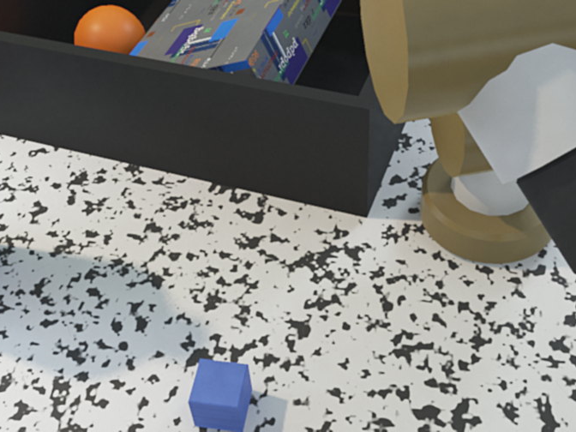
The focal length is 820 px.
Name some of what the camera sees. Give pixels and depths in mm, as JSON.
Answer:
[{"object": "cube", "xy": [220, 395], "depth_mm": 550}]

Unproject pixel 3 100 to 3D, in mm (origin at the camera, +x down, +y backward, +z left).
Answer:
(-108, -761, 267)

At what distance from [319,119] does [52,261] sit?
0.255 metres

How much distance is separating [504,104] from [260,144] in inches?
14.06

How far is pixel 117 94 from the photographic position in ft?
2.293

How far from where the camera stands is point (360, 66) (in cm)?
83.9

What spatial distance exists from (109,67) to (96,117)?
0.068 meters

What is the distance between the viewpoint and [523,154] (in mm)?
346

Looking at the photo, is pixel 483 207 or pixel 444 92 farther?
pixel 483 207

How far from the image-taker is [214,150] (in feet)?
2.316

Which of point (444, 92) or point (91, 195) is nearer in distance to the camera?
point (444, 92)

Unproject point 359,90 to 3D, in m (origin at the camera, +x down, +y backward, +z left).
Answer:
(-0.124, -0.812, -0.071)

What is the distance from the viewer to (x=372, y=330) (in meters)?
0.621

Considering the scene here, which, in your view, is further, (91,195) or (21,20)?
(21,20)

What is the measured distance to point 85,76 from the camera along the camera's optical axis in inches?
27.43

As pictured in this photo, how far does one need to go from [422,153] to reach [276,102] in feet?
0.572

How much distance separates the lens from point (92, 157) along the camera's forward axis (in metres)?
0.772

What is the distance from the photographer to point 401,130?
2.514 ft
